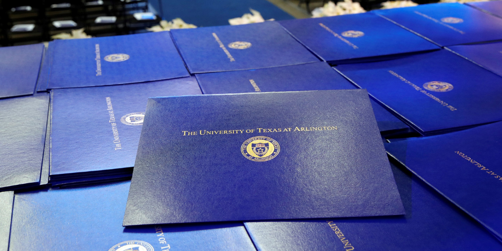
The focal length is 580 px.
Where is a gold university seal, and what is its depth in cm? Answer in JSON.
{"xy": [260, 148], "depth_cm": 70.4}
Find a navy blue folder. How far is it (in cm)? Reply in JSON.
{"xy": [260, 159], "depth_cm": 69.2}
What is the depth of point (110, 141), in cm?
76.0
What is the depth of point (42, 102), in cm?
86.1
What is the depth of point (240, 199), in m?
0.653
